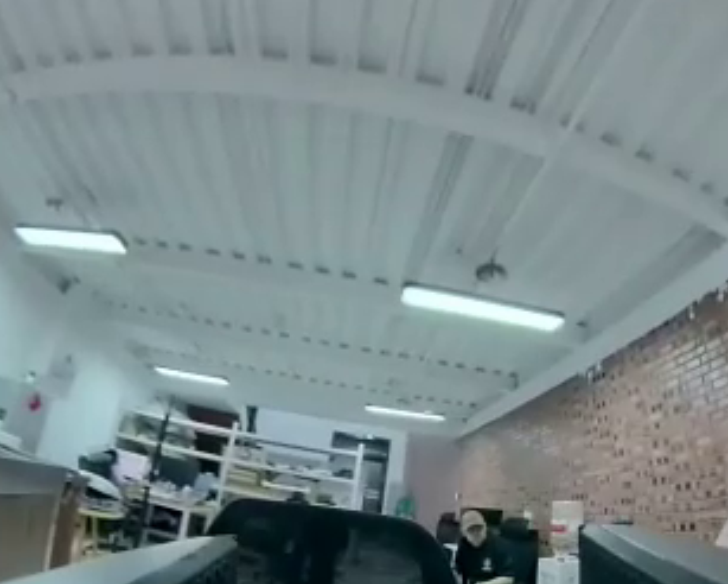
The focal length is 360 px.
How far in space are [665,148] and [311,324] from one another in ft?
11.599

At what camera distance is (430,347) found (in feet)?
13.220

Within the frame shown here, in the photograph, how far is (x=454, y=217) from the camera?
2.346 meters

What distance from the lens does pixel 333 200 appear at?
2.435 m

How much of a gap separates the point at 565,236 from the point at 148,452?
6.076 metres

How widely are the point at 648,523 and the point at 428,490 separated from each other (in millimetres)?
3661

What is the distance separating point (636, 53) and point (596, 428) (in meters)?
2.615

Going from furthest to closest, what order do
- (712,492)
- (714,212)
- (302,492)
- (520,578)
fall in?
(302,492), (520,578), (714,212), (712,492)

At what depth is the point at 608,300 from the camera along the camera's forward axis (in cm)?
264.8

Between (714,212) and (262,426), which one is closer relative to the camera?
(714,212)

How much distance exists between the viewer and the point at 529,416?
3.579m

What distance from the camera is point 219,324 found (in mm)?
4455

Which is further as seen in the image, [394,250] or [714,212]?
[394,250]

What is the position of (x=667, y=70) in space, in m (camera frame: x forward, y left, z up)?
(1.197, -1.320, 1.097)

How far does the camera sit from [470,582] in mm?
2053

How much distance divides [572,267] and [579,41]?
1.625 meters

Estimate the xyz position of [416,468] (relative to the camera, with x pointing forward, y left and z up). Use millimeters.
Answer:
(4889, -744, -2656)

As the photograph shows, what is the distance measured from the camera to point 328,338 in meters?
4.294

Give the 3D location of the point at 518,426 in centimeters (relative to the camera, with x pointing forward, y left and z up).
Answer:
(382.2, -185.0, -159.6)

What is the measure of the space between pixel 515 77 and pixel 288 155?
1342mm

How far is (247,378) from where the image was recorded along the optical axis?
5203 millimetres

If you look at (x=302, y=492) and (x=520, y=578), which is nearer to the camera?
(x=520, y=578)

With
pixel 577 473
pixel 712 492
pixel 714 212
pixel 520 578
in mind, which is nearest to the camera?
pixel 712 492
